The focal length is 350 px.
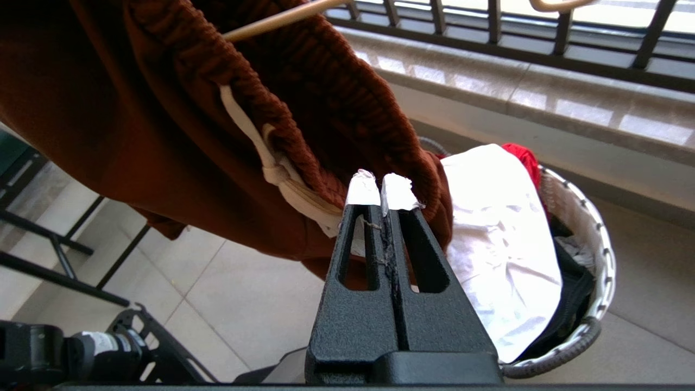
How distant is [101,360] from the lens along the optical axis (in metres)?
0.488

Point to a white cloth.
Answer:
(499, 228)

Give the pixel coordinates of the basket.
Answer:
(602, 245)

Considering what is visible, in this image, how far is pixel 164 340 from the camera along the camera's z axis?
1.844 feet

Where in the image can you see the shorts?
(136,108)

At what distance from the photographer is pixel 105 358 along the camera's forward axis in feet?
1.624
